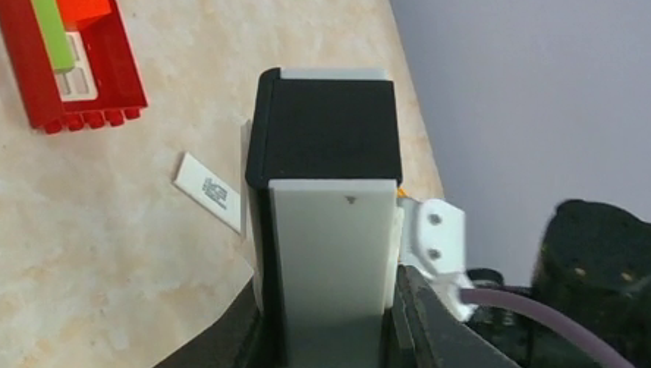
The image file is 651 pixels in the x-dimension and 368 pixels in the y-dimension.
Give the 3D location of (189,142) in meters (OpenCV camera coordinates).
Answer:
(-0.103, -0.031, 0.484)

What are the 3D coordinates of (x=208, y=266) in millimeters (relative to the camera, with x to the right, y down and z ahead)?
(-86, 61, 469)

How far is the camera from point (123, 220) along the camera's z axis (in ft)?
1.36

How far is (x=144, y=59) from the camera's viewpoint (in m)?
0.46

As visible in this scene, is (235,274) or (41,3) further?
(235,274)

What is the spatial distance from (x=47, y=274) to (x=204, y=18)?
260 mm

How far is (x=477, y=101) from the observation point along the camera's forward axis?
88.2 centimetres

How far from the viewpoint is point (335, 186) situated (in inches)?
3.57

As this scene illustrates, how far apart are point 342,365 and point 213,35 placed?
1.493 ft

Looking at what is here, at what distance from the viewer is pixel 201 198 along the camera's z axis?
0.47m

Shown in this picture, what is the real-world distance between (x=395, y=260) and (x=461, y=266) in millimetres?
234

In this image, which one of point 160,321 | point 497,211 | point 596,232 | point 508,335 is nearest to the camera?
point 596,232

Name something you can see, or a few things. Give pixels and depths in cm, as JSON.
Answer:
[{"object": "remote control", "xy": [330, 271], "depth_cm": 10.3}]

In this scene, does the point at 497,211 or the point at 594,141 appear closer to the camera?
the point at 594,141

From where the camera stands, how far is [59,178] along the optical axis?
0.38m

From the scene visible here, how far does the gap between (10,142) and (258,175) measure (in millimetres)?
322

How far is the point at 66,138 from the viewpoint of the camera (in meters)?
0.40

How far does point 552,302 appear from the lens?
0.32 metres
